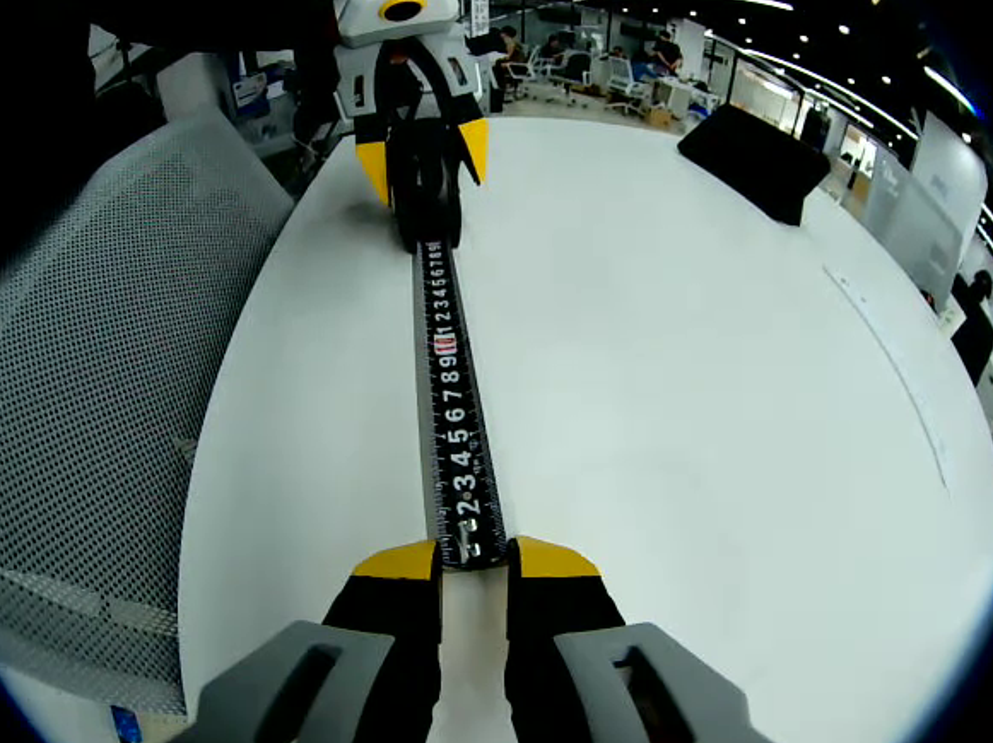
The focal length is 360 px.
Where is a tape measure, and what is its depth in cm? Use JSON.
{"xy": [469, 530], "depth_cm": 11.9}
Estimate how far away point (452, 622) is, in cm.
10.9
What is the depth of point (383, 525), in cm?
13.3
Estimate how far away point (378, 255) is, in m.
0.24
